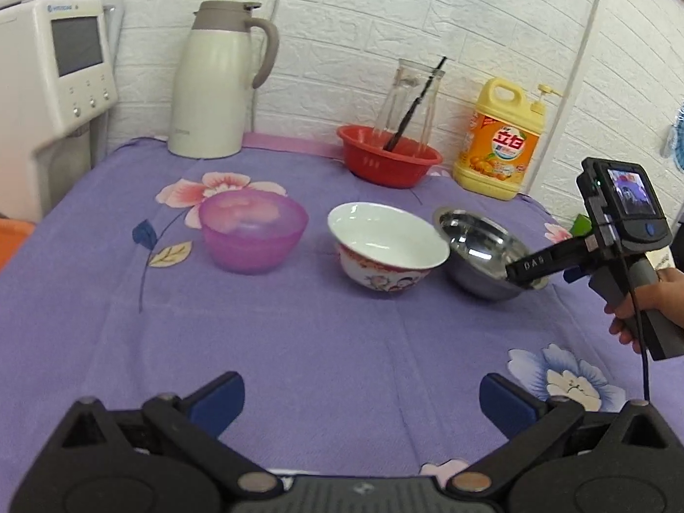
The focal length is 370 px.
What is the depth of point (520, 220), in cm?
63.4
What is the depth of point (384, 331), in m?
0.301
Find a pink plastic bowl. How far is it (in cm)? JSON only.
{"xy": [250, 221], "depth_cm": 36.0}
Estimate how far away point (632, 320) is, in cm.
26.0
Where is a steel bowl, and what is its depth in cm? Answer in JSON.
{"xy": [481, 247], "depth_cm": 42.7}
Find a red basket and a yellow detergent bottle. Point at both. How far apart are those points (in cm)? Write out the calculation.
Red basket: pixel (400, 170), depth ≈ 55.3 cm
Yellow detergent bottle: pixel (506, 128), depth ≈ 61.5 cm
Offset in the image plane ≈ 24.5 cm
Depth offset = 61.5 - 55.3 = 6.2 cm
Total distance = sqrt(offset in the image plane^2 + depth offset^2) = sqrt(24.5^2 + 6.2^2) = 25.3 cm
